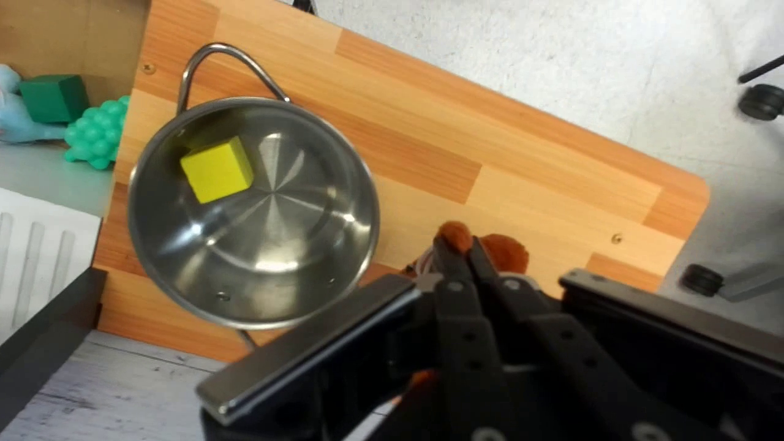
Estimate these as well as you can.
Query: how wide is the yellow cube, more than 0.07 meters?
Result: Nope
Query: When you look at this picture and think about how far things are from the camera, which would you say is nearer, the wooden counter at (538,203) or the yellow cube? Tell me briefly.
Result: Going with the yellow cube.
Query: What's the length of the vector from the wooden counter to the yellow cube at (216,172)? Report lengths in metres. Tell me briefly.
Result: Around 0.215 meters, point to point.
